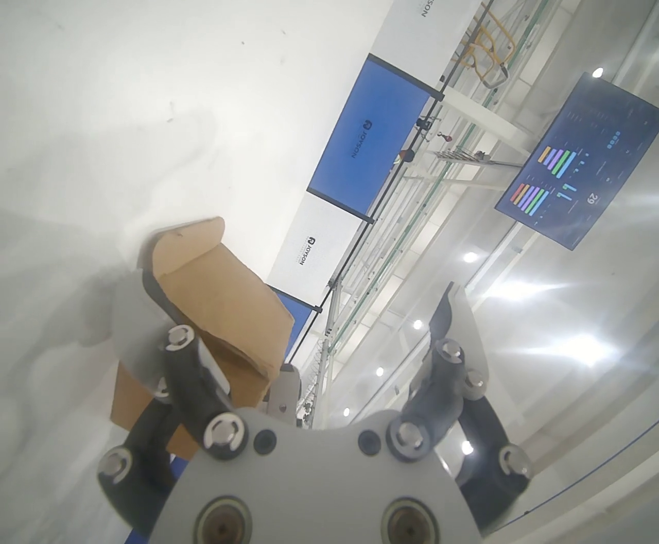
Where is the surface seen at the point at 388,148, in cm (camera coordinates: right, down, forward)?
(75.8, -137.5, 270.9)

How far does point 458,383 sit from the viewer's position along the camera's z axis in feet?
0.244

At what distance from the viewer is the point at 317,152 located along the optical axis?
0.436 m

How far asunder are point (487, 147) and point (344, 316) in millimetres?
4579

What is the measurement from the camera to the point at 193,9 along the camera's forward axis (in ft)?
0.231

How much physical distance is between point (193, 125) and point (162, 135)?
1.8cm

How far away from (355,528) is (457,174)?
6.075 m

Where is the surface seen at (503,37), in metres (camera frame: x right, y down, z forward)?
(2.450, -3.123, 2.955)

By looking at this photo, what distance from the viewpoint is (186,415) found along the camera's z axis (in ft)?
0.219

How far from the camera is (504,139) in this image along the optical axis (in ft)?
8.482

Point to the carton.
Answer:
(216, 289)

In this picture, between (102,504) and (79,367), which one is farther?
(102,504)

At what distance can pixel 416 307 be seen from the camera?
17.525ft

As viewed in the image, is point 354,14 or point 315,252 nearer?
point 354,14

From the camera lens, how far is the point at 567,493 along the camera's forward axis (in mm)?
2759

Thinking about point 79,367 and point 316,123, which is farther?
point 316,123

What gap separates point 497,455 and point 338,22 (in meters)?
0.300

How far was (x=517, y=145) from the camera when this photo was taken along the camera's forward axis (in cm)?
256.5
